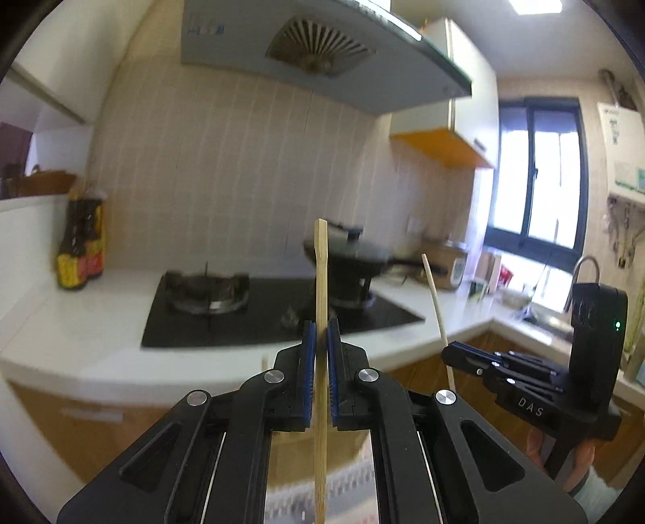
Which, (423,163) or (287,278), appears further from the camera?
(423,163)

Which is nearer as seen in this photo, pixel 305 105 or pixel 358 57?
pixel 358 57

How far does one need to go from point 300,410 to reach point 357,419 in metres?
0.018

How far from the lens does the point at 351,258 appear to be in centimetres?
65.6

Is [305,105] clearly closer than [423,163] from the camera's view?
Yes

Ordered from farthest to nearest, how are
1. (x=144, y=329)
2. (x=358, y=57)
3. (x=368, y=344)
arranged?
(x=358, y=57) > (x=368, y=344) > (x=144, y=329)

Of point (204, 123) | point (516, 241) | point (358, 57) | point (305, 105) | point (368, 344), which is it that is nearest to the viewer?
point (368, 344)

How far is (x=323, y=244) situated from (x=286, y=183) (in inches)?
32.69

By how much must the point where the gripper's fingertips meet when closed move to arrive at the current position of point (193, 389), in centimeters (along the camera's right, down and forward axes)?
(-19.3, 14.8, 17.3)

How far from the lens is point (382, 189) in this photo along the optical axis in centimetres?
112.2

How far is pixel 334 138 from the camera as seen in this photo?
935 mm

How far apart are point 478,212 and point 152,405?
65.20 inches

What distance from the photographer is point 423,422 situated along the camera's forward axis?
0.064 metres

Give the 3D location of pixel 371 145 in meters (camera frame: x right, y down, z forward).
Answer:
(0.224, -0.558, 1.025)

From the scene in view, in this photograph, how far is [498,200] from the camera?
1.336 m

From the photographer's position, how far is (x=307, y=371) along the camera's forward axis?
84 mm

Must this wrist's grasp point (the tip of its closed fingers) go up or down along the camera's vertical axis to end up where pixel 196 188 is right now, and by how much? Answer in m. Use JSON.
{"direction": "up", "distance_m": 0.305}

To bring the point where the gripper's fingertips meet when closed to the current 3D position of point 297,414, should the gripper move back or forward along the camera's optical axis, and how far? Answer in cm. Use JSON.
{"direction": "back", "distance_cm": 6.3}

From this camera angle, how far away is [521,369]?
0.151 m

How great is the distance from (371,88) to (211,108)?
1.952 ft

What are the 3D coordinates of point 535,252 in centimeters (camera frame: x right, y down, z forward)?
(128.9, -9.1, 108.8)

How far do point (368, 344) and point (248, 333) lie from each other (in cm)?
25.7

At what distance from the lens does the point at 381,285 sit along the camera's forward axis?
101.8cm

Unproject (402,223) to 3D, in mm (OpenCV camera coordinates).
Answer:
(421, -228, 1240)

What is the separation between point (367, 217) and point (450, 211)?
0.610 meters

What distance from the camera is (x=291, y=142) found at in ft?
2.821

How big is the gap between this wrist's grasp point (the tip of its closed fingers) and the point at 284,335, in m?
0.386
